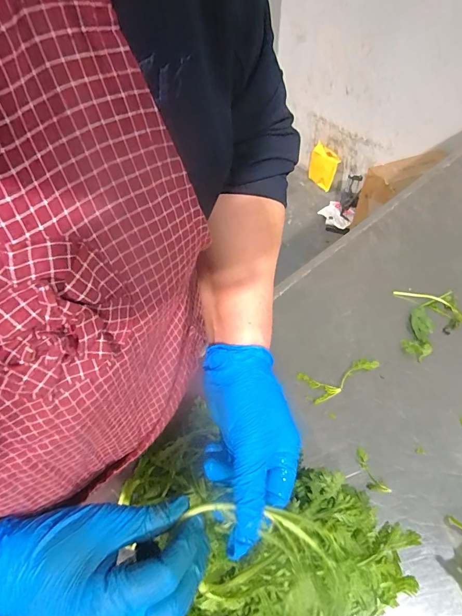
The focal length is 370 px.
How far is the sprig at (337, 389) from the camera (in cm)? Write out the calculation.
Endpoints: (298, 380), (378, 362)
Physical size ~ 11.4 cm
Apparent size = sqrt((378 - 298)**2 + (380 - 362)**2) = 82 px
Distance from the camera = focal length * physical size / apparent size = 370 * 11.4 / 82 = 51.4 cm
